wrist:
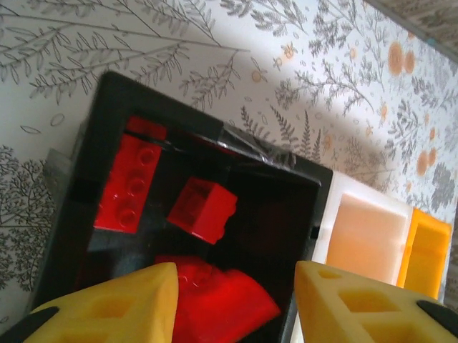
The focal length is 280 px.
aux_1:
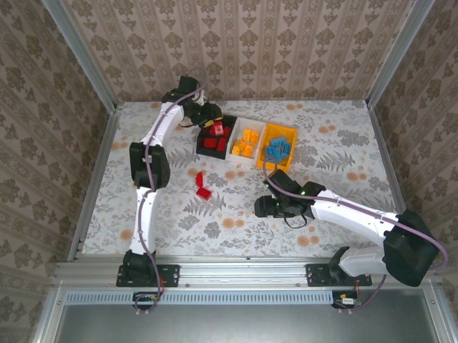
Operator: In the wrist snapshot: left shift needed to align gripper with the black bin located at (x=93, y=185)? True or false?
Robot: True
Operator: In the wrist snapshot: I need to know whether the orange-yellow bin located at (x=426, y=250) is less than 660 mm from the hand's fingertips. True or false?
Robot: True
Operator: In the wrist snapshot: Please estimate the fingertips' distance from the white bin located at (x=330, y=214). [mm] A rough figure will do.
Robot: Roughly 80 mm
